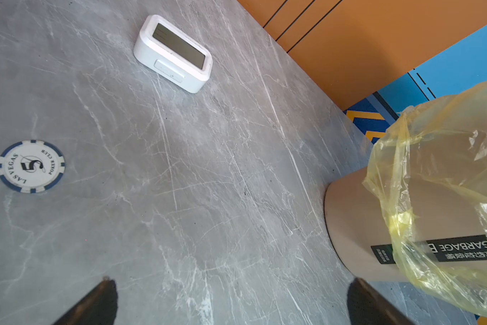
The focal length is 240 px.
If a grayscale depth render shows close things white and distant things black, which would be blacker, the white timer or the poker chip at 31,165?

The white timer.

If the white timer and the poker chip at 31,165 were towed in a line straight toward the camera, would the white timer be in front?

No.

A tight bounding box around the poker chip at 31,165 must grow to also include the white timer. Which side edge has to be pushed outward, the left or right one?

Right.

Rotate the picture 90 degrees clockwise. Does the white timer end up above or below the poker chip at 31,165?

Below.

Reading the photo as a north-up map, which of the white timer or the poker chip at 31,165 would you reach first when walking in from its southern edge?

The poker chip.

